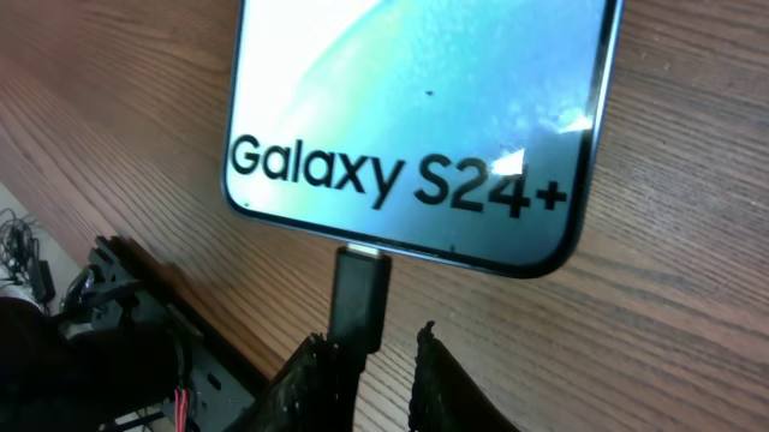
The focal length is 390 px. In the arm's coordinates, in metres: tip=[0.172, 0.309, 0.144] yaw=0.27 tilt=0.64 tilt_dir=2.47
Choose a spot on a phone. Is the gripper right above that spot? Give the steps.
Phone: at (417, 103)
Where the gripper would land: (380, 357)
Error right in the image: about 0.017 m
Error up in the image: about 0.053 m
Image right, in the arm's axes = (cos(yaw), sin(yaw)) = (cos(0.27), sin(0.27)) = (0.964, 0.267)
Image up, in the arm's axes = (-sin(yaw), cos(yaw)) = (-0.267, 0.964)
Move = error right * image right + error up * image up = 0.017 * (0.964, 0.267) + 0.053 * (-0.267, 0.964) = (0.002, 0.056) m
Goal = tip + move = (0.172, 0.309) + (0.002, 0.056) = (0.174, 0.365) m
Distance to move = sqrt(0.002^2 + 0.056^2) = 0.056 m
Lined up (within 0.02 m)? 0.056 >= 0.02, so no
